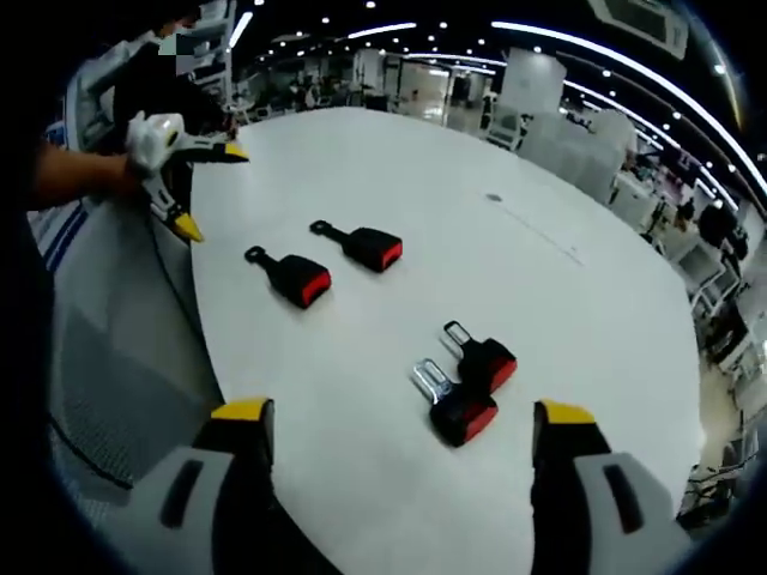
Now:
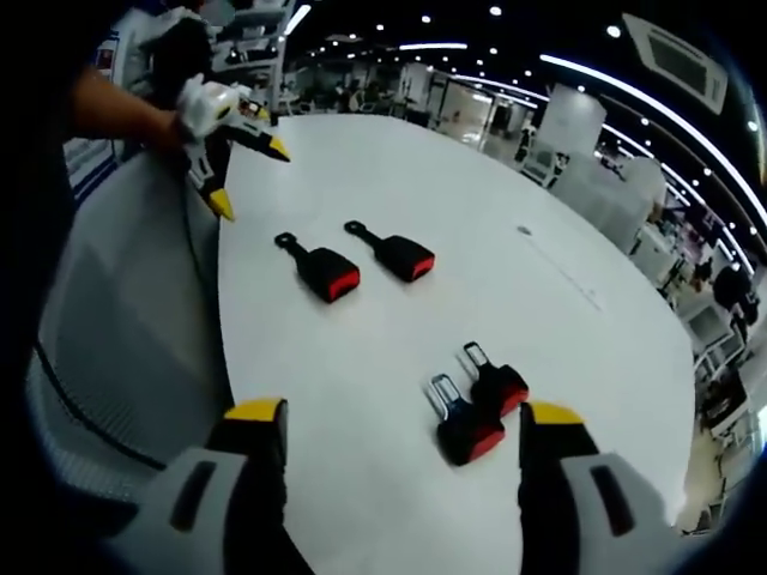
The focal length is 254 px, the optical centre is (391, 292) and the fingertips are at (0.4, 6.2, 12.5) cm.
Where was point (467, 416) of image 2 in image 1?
[457, 397]
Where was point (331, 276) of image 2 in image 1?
[302, 281]
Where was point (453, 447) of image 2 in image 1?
[448, 429]
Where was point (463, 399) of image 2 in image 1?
[450, 380]
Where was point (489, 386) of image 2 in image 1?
[475, 363]
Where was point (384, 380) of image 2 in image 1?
[368, 375]
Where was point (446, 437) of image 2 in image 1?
[439, 421]
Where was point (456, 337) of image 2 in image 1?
[434, 318]
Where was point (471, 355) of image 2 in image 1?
[452, 334]
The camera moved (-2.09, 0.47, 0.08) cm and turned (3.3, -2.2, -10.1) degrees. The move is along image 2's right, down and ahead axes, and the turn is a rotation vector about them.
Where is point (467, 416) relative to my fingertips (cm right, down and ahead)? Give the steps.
Same point in image 1: (457, 397)
Lens distortion: too large to triangulate
Estimated depth ≈ 19.4 cm
Right of the camera ≈ 6.6 cm
Down from the camera ≈ 10.7 cm
From the fingertips = (right, down, depth) - fingertips = (6.6, 10.7, 19.4) - (0.4, 6.2, 12.5) = (6.2, 4.5, 6.9) cm
Between the fingers? no
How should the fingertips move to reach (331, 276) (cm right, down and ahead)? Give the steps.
Same point in image 1: (302, 281)
Lens distortion: too large to triangulate
Estimated depth ≈ 26.6 cm
Right of the camera ≈ -6.4 cm
Down from the camera ≈ -1.8 cm
From the fingertips = (right, down, depth) - fingertips = (-6.4, -1.8, 26.6) - (0.4, 6.2, 12.5) = (-6.8, -8.0, 14.1) cm
Between the fingers? no
